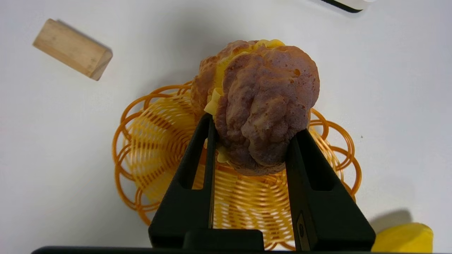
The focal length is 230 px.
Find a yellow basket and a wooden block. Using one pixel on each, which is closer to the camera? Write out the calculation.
Yellow basket: at (153, 135), depth ≈ 18.5 cm
Wooden block: at (85, 55), depth ≈ 21.1 cm
Compare the depths: 18.5 < 21.1
Closer: yellow basket
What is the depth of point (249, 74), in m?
0.103
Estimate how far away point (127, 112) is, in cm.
21.8
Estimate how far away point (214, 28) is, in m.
0.228
